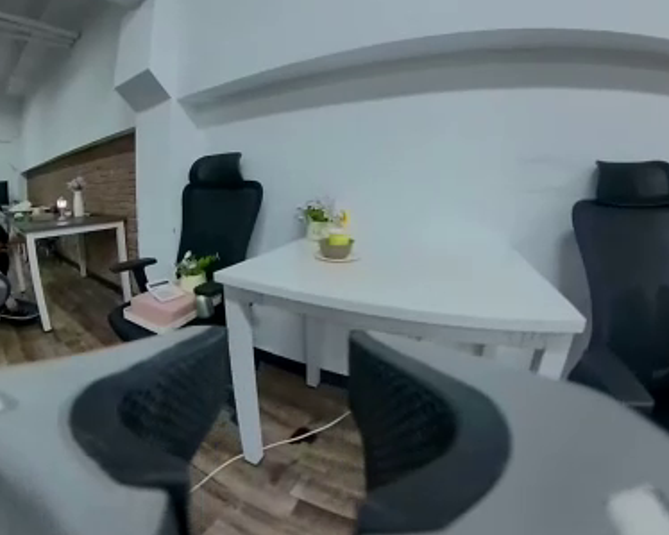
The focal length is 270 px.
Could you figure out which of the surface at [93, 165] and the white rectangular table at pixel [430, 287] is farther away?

The surface at [93, 165].

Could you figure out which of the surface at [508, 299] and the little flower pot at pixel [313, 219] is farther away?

The little flower pot at pixel [313, 219].

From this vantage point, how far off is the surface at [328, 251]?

804mm.

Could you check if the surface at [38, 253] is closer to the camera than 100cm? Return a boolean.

False

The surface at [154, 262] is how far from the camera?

1184mm.

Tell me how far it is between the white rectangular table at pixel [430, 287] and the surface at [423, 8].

910mm.

